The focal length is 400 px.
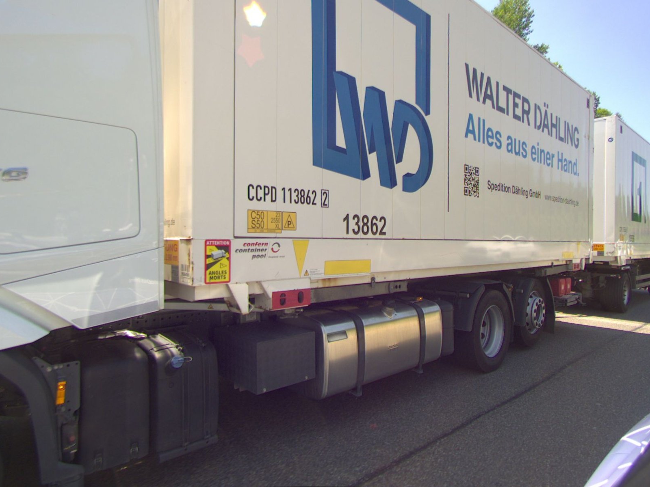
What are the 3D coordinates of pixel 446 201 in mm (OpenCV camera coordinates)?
(1192, -400, 4010)

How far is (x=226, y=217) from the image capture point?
2448 mm

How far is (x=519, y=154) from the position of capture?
5.11m

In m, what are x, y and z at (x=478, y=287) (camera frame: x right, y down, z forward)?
(1.73, 0.48, 4.63)

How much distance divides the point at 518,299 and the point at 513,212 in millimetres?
1302

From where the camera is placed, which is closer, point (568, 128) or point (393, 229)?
point (393, 229)

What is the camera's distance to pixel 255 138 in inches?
100

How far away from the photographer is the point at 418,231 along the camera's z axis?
3.71 metres

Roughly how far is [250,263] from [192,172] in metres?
0.64

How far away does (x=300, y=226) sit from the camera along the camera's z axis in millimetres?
2765

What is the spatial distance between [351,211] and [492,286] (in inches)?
125

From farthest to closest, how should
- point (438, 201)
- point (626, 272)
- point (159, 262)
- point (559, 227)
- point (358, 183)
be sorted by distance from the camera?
point (626, 272) → point (559, 227) → point (438, 201) → point (358, 183) → point (159, 262)

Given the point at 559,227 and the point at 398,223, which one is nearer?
the point at 398,223

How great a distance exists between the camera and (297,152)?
277cm

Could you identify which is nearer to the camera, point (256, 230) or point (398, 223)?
point (256, 230)

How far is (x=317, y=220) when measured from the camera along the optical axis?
2.90 metres

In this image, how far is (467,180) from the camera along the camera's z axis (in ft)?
14.0

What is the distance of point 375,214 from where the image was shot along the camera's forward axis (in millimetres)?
3228

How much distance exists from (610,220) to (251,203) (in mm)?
8656

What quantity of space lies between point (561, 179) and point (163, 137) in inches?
233

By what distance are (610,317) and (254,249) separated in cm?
848

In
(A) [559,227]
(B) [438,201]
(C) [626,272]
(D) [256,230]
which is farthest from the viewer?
(C) [626,272]

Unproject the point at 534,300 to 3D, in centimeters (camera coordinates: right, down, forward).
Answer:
(294, 77, 578)
